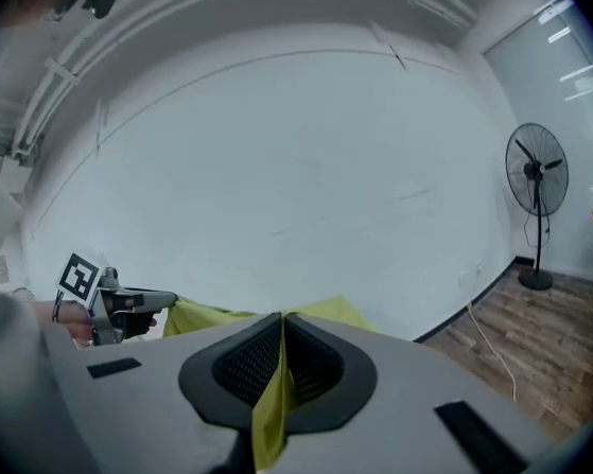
### Compute the norm of the vector from the spot at pixel (x=399, y=276) to the spot at pixel (x=166, y=180). [cm] Leave out the unit.
141.7

### Could you tell me how far apart the spot at pixel (x=222, y=244) and the spot at pixel (x=211, y=252) really are in cm? Leave out the unit.
7.5

### Determine whether the spot at pixel (x=166, y=180) or the spot at pixel (x=399, y=276) is closer to the camera.
spot at pixel (x=166, y=180)

